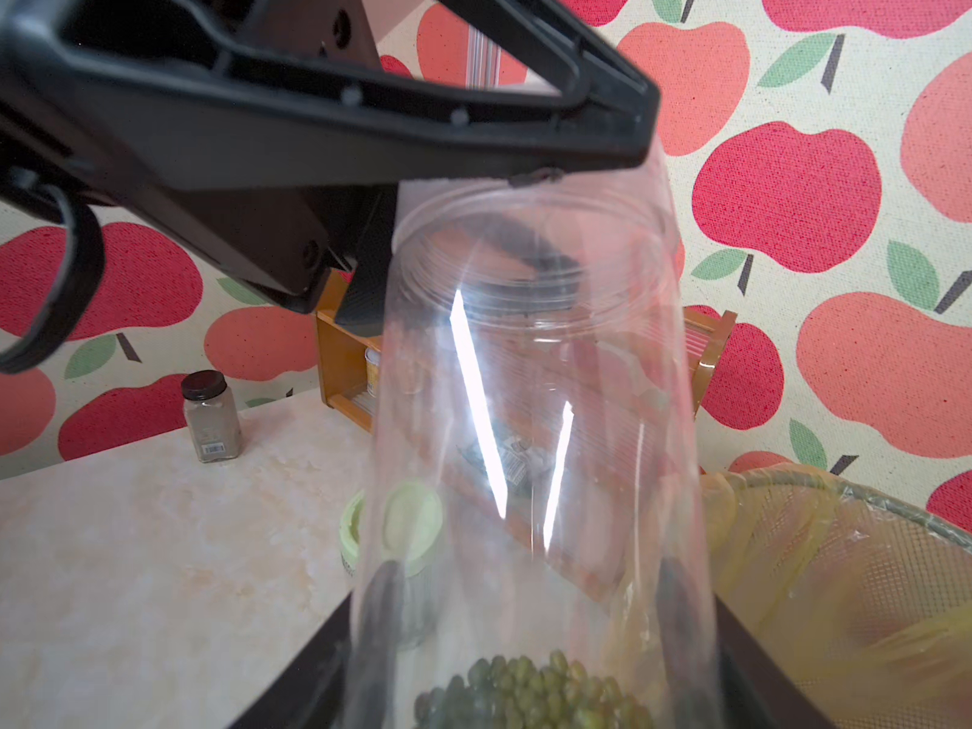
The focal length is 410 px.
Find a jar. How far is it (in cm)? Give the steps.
Pixel: (212, 416)
Endpoints: (201, 370), (220, 460)
Apparent span = √((220 − 201)² + (460 − 370)²) = 92 px
Real span ≈ 11.1 cm
Depth = focal length × real span ÷ apparent span = 410 × 11.1 ÷ 92 = 49.5 cm
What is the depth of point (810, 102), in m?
0.42
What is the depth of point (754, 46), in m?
0.44
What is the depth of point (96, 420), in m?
0.55
